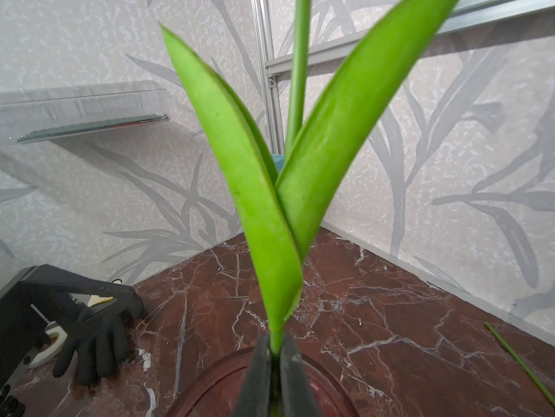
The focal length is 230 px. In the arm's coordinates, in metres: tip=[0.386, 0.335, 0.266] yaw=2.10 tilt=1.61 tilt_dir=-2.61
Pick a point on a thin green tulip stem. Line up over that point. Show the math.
Thin green tulip stem: pixel (298, 65)
Going straight down, the gripper lands at: (274, 343)
Offset right in the picture: about 0.020 m
Offset up in the picture: about 0.016 m
Picture right, in the arm's axes = (cos(yaw), sin(yaw)) = (cos(2.10), sin(2.10)) = (-0.505, 0.863)
Picture up, in the arm's axes = (-sin(yaw), cos(yaw)) = (-0.863, -0.505)
Move = offset right * picture right + offset up * picture up = 0.020 * (-0.505, 0.863) + 0.016 * (-0.863, -0.505) = (-0.024, 0.009) m
New position = tip + move = (0.386, 0.335) + (-0.024, 0.009) = (0.362, 0.344) m
Length of the move = sqrt((-0.024)^2 + 0.009^2) = 0.026 m
Lined up already (within 0.02 m)? 0.026 >= 0.02, so no
